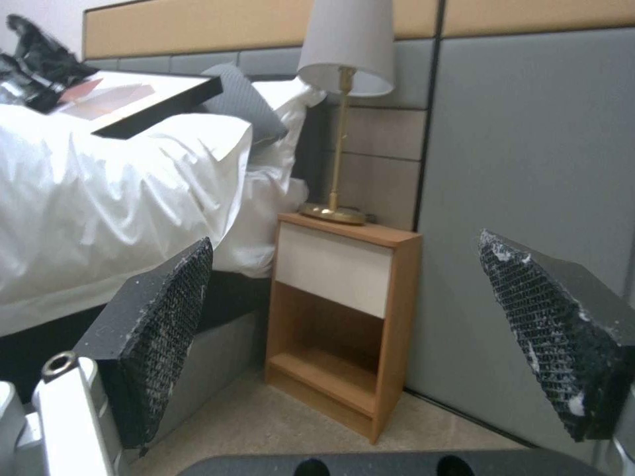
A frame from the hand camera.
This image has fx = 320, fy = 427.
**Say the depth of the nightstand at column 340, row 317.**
The scene depth at the nightstand at column 340, row 317 is 124.0 cm.

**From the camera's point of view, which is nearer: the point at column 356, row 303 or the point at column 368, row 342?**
In the comparison between the point at column 356, row 303 and the point at column 368, row 342, the closer to the camera is the point at column 356, row 303.

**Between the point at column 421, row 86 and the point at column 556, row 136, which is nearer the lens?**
Depth-wise, of the point at column 556, row 136 and the point at column 421, row 86, the nearer is the point at column 556, row 136.

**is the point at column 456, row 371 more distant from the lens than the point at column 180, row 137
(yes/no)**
Yes

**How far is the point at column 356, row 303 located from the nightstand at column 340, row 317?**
The point at column 356, row 303 and the nightstand at column 340, row 317 sit about 36.8 cm from each other.

